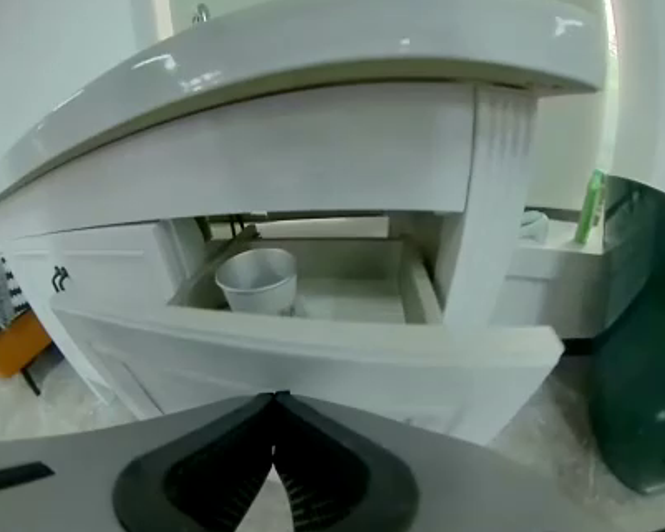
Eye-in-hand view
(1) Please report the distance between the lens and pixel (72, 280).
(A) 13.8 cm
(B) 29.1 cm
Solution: B
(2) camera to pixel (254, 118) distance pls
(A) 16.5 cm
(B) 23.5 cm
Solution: A
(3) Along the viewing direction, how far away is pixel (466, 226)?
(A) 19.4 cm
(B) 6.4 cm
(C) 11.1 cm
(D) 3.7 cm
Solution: A
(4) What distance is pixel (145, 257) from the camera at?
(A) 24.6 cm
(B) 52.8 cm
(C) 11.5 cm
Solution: A
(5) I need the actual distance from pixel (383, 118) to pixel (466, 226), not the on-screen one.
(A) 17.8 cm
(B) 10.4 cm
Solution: B
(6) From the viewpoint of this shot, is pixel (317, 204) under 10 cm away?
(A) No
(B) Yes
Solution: A
